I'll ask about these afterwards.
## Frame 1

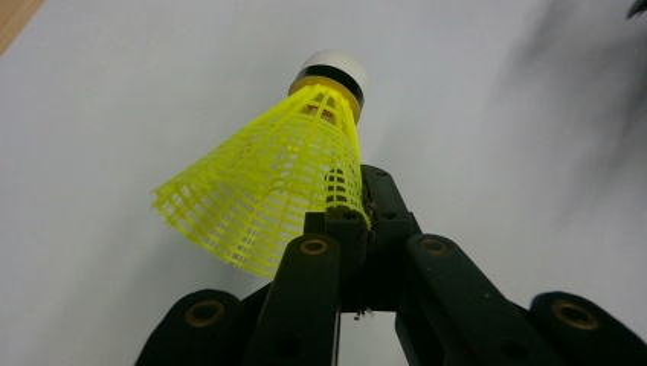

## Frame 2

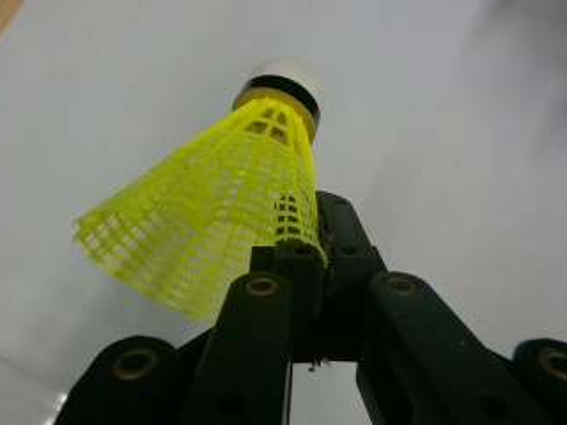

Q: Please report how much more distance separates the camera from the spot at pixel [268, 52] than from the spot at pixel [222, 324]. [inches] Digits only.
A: 8.3
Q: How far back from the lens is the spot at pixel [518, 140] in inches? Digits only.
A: 10.3
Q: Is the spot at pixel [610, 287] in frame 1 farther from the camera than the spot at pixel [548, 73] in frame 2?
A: No
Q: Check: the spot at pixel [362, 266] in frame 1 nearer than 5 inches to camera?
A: Yes
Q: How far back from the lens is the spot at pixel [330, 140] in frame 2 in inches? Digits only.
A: 10.3
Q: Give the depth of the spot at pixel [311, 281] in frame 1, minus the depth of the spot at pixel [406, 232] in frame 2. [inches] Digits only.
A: -7.3
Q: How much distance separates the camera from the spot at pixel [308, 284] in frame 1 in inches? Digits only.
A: 2.5
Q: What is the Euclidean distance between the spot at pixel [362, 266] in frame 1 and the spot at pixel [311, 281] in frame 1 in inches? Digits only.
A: 0.9
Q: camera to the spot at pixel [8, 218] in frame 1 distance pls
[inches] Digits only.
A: 8.0
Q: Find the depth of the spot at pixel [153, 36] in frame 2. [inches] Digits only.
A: 10.9
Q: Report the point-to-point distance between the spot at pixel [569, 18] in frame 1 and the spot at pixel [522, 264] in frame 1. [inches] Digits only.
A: 7.1
